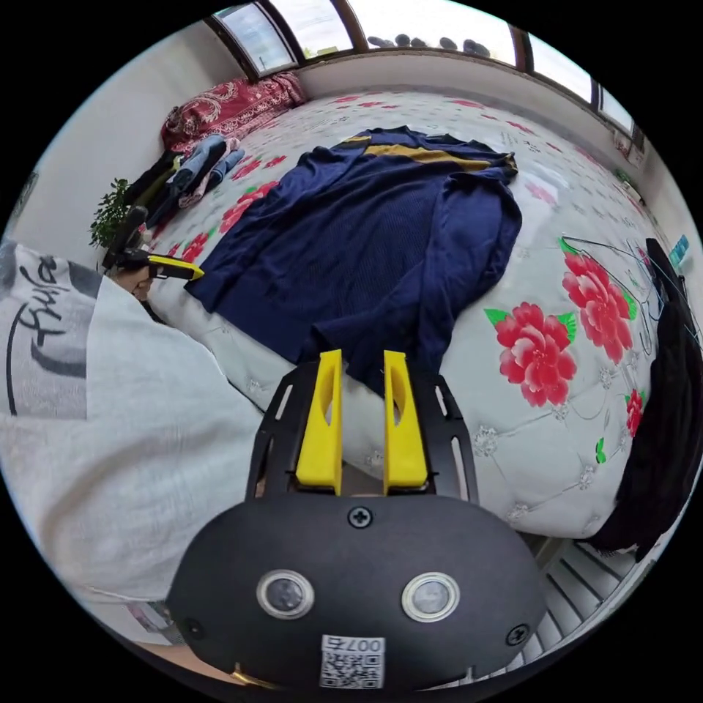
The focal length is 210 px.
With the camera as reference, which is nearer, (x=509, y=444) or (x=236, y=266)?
(x=509, y=444)

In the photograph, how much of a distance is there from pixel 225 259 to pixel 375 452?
0.398 metres

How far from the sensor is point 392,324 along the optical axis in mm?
208

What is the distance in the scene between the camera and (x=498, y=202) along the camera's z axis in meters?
0.226

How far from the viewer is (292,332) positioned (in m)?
0.239

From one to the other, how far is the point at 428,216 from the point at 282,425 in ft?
1.021

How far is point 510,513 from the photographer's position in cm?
14.5

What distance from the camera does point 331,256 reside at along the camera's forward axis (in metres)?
0.257

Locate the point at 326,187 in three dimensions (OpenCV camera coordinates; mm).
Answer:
(-50, -316, 298)

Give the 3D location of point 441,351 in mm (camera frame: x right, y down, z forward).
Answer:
(90, -10, 201)

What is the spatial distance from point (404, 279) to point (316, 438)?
0.675ft

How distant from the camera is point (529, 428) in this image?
163 mm

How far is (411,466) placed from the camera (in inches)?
2.44

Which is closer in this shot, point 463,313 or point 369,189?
point 463,313

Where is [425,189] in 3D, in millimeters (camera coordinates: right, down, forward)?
(116, -278, 255)

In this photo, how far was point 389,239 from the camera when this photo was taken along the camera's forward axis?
242mm

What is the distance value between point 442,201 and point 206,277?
16.96 inches

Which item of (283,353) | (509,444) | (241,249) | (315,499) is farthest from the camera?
(241,249)

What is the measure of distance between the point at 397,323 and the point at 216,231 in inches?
19.46

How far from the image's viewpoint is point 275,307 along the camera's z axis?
25.5 centimetres

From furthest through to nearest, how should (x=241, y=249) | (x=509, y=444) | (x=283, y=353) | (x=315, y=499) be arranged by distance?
(x=241, y=249)
(x=283, y=353)
(x=509, y=444)
(x=315, y=499)

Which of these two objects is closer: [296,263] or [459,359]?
[459,359]

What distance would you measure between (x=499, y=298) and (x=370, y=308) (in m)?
0.159
